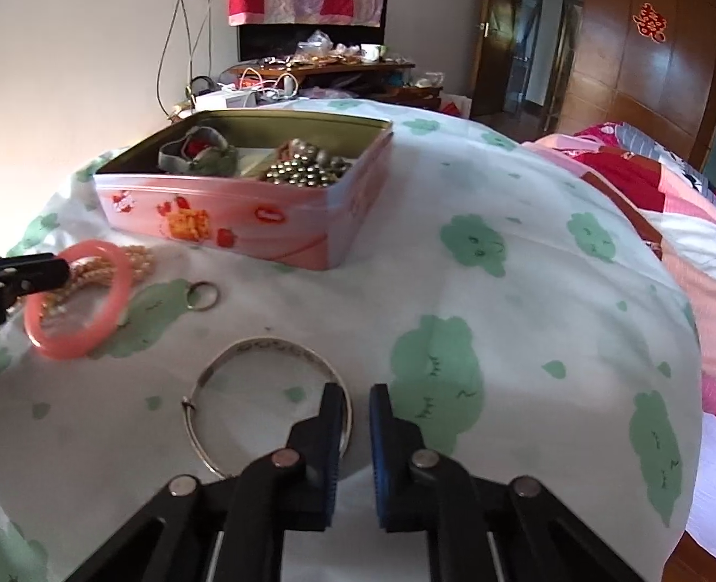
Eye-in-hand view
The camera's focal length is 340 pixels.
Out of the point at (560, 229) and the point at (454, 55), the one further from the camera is the point at (454, 55).
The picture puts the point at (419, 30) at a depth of 176.0cm.
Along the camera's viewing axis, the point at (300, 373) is 13.1cm out.
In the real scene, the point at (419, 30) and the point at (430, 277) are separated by 243.6cm, point to point.
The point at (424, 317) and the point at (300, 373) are 6.3cm apart.
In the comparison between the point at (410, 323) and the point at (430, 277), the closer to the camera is the point at (410, 323).
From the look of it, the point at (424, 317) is 15.4cm from the camera.
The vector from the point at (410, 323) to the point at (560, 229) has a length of 16.6cm.
